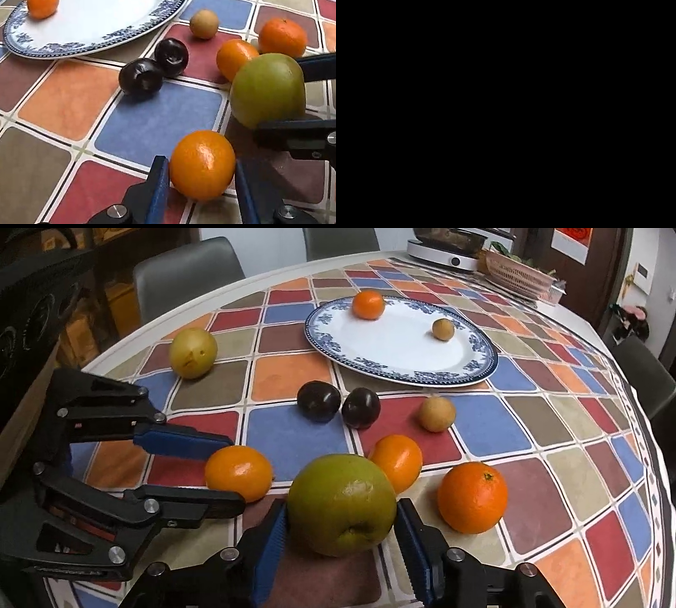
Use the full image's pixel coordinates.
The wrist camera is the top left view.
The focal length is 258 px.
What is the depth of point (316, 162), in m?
0.15
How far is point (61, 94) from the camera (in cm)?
17.4
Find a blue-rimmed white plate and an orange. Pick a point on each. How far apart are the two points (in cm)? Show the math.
Blue-rimmed white plate: at (96, 11), depth ≈ 25.2 cm
Orange: at (203, 165), depth ≈ 11.1 cm
Difference across the image ≈ 16.9 cm
Depth difference = 25.2 - 11.1 = 14.1 cm
Straight-line distance = √(difference across the image² + depth difference²) = √(16.9² + 14.1²) = 22.0 cm
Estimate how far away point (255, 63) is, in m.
0.14
